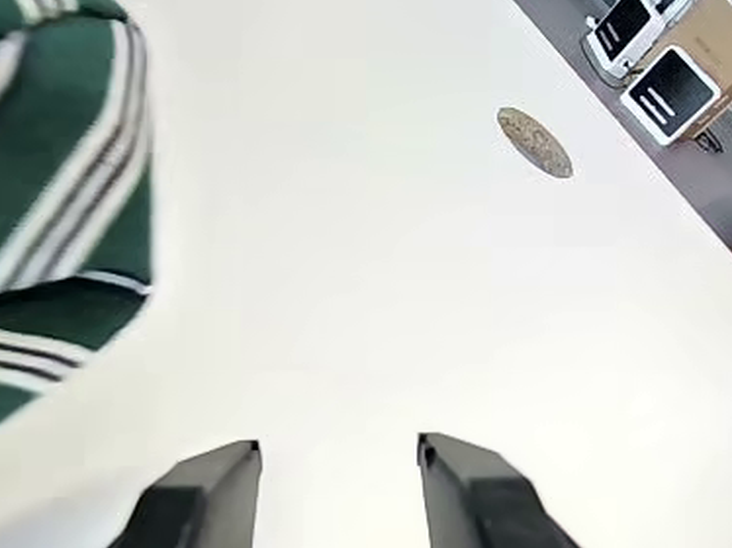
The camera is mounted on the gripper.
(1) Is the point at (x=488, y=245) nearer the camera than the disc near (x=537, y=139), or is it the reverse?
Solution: The point at (x=488, y=245).
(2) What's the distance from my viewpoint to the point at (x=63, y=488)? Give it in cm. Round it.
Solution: 13 centimetres.
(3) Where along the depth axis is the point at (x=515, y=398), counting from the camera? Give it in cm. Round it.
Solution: 23 centimetres.
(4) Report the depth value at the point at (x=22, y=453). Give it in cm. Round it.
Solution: 13 centimetres.
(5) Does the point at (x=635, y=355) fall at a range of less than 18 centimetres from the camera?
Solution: No.
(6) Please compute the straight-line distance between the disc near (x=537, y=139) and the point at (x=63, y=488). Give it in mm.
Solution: 334 millimetres.
